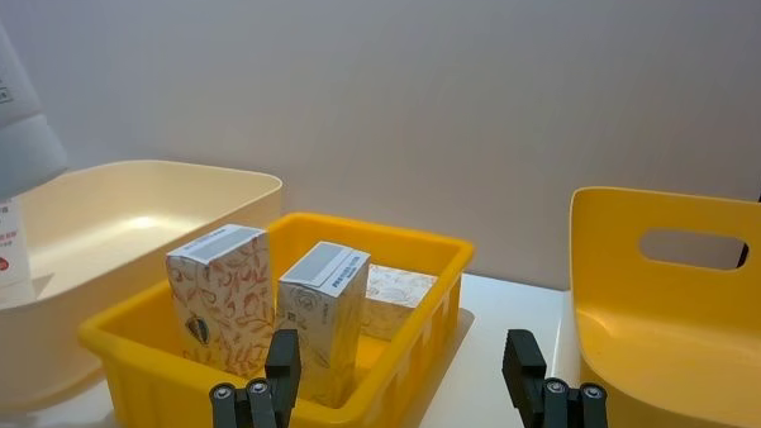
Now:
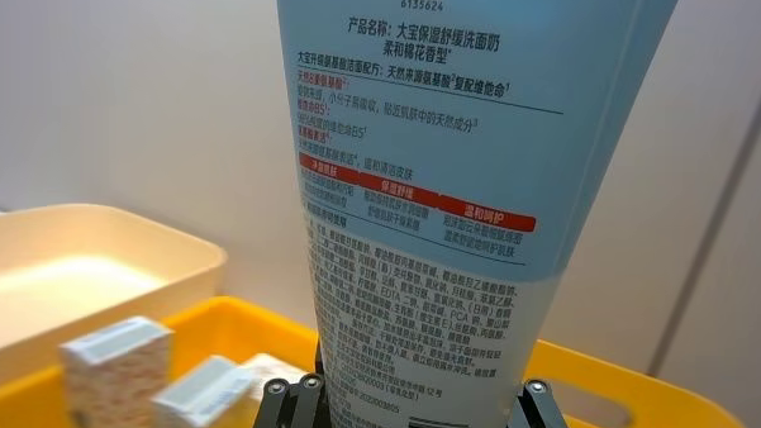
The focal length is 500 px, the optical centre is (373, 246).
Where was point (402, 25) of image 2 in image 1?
out of view
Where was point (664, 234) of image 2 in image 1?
out of view
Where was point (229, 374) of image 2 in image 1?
[344, 253]
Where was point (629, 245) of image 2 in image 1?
[722, 70]
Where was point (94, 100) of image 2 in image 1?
[115, 51]
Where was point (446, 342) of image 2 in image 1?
out of view
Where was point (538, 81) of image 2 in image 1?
out of view
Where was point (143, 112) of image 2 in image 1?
[169, 51]
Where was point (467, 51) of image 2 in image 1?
out of view
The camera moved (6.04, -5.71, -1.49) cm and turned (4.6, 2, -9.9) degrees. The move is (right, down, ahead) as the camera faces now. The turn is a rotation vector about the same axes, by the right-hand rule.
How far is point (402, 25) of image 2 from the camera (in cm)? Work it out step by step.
In image 1: out of view, so can't triangulate
Depth by eye ~ 8.0 cm
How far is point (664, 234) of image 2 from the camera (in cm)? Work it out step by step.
In image 1: out of view, so can't triangulate
Depth by eye ~ 40.5 cm
